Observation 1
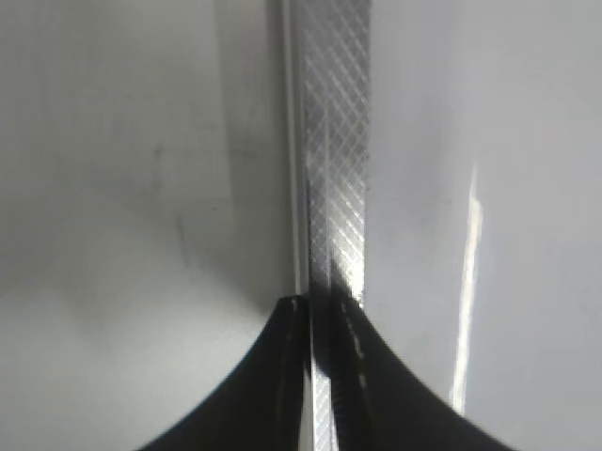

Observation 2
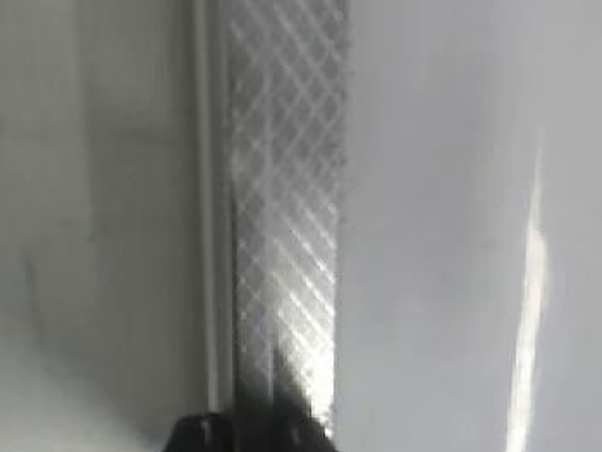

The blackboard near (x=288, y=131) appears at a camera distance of 4.2 inches.
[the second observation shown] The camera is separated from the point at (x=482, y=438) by 5.5 inches.
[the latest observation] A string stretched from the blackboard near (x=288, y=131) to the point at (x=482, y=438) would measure 2.6 inches.
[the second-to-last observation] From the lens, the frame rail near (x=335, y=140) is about 4.2 inches away.
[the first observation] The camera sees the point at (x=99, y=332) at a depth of 4.6 inches.
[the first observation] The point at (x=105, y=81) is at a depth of 3.9 inches.
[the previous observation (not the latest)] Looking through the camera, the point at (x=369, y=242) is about 4.8 inches away.
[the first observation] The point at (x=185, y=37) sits 3.9 inches from the camera.
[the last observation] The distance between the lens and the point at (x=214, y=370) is 4.7 inches.
